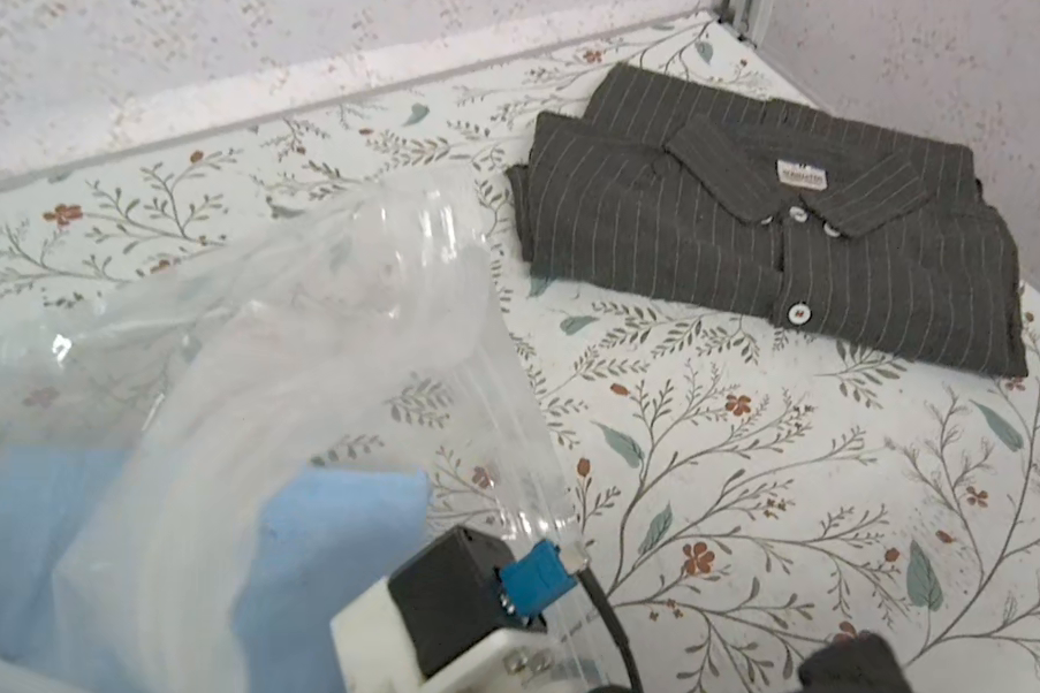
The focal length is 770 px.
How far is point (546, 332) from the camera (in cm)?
42.0
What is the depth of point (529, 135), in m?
0.522
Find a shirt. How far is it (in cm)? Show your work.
Pixel: (802, 218)
Opposite edges: (531, 155), (1017, 269)
Span in pixels = √((1017 − 531)² + (269 − 155)²) = 499 px
Actual span ≈ 30.2 cm
Distance = focal length × actual span ÷ span in pixels = 770 × 30.2 ÷ 499 = 46.6 cm
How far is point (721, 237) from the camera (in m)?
0.454
